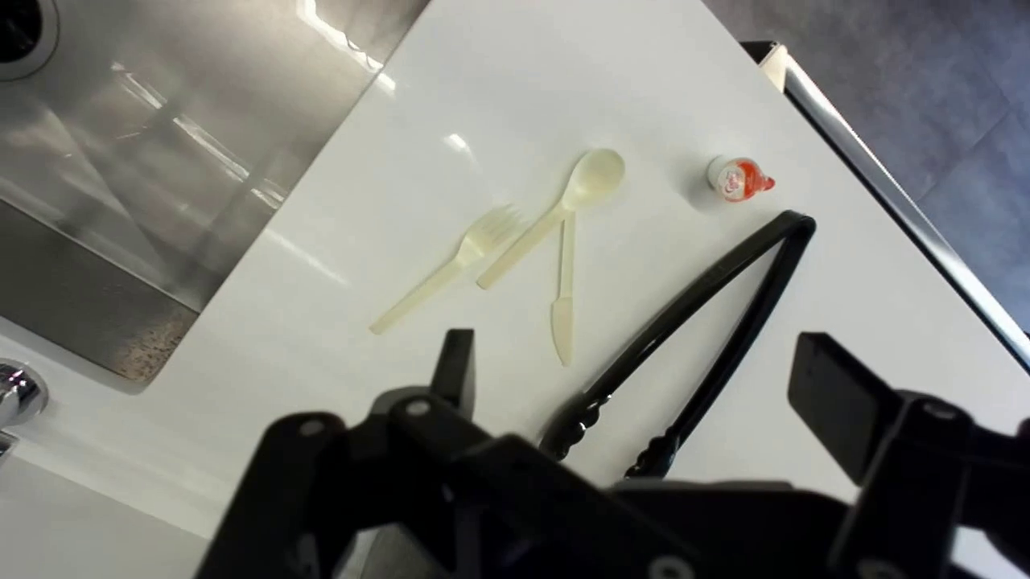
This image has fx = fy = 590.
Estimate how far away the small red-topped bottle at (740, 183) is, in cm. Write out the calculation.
Actual size ≈ 3.2 cm
Edge pixels: (740, 158), (740, 201)
Apparent size = 201 − 158 = 43 px
Distance from the camera = focal length × actual size ÷ apparent size = 590 × 3.2 ÷ 43 = 43.9 cm
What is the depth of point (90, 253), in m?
0.563
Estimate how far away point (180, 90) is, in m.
0.533
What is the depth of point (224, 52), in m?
0.527
